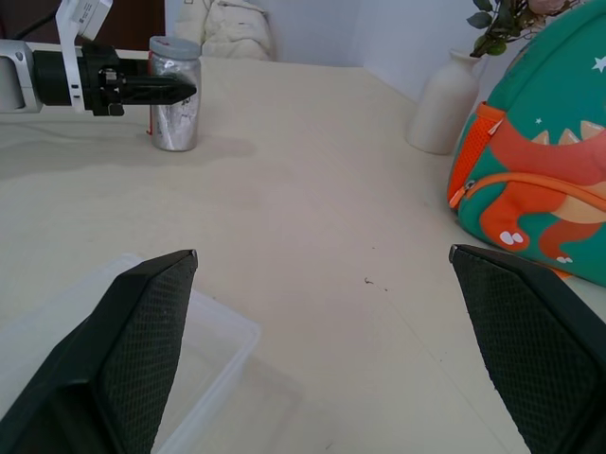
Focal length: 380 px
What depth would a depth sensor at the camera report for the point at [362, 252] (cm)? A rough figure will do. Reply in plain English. 34 cm or so.
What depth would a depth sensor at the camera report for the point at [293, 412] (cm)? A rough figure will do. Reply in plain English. 21 cm or so.
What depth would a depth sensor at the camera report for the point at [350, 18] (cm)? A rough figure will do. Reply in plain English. 90 cm or so.
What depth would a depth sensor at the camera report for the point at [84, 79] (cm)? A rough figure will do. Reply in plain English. 33 cm or so.
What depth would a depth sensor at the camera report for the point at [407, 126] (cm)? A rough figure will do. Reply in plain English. 63 cm or so.
